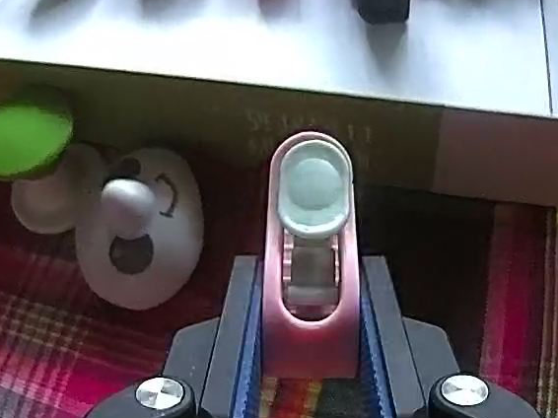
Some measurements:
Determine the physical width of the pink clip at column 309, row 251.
18 mm
